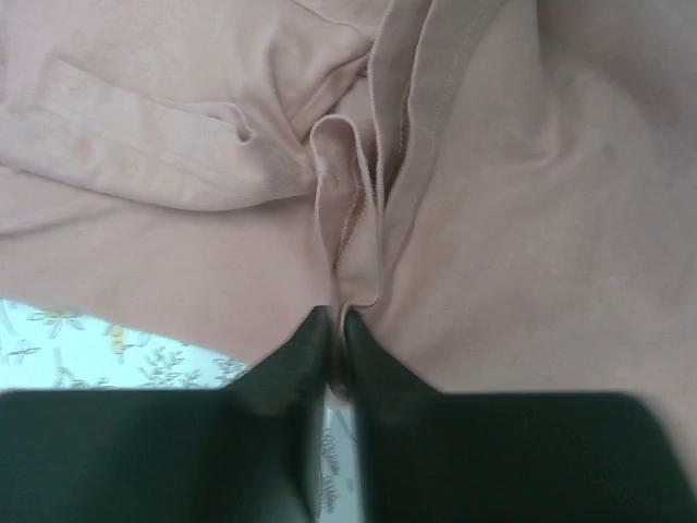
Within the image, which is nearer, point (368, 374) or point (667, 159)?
point (368, 374)

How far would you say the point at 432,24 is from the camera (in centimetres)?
13.1

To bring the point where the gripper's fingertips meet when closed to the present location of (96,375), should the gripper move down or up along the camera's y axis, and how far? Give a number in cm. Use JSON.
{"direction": "down", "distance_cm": 3.8}

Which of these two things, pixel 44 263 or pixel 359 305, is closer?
pixel 359 305

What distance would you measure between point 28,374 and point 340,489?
18.0cm

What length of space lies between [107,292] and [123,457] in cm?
21.3

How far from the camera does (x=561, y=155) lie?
5.87 inches

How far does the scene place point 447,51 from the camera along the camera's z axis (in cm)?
13.8

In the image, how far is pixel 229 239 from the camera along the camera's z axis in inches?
7.82

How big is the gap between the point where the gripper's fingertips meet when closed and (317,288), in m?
0.032

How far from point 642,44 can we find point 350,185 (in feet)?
0.349

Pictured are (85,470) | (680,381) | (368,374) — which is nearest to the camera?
(85,470)

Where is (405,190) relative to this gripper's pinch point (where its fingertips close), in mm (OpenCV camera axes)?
(25, -45, 4)

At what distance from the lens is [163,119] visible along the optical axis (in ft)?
0.662

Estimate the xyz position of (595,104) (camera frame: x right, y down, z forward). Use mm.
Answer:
(89, -56, 147)

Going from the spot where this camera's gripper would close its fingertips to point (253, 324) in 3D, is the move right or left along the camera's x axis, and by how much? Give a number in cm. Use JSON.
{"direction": "left", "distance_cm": 3.8}

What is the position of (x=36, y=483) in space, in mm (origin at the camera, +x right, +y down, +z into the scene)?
(-21, 15, 29)

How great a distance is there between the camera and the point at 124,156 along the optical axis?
0.662 feet

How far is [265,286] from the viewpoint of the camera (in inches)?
7.57

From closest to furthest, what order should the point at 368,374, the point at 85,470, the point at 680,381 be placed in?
the point at 85,470 → the point at 368,374 → the point at 680,381

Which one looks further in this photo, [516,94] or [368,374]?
[516,94]

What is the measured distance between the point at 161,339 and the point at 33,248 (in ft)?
0.312

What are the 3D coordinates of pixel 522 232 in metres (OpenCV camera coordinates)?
(0.065, -0.012, 0.151)

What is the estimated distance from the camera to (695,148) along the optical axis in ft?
0.455

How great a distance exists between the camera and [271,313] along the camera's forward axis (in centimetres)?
19.1

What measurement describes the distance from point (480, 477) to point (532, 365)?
0.135 meters

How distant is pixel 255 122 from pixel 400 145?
0.191 feet
